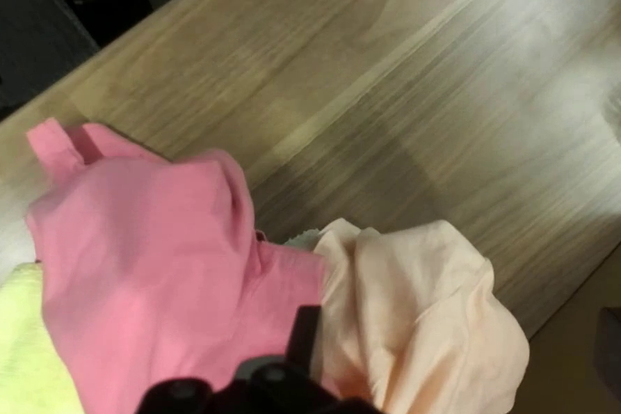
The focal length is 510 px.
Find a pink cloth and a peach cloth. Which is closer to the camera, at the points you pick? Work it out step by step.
Pink cloth: at (175, 294), depth ~ 19.2 cm
Peach cloth: at (425, 345), depth ~ 22.4 cm
Comparison: 19.2 < 22.4
Answer: pink cloth
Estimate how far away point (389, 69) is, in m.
0.35
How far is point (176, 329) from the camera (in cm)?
19.4
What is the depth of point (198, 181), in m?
0.20
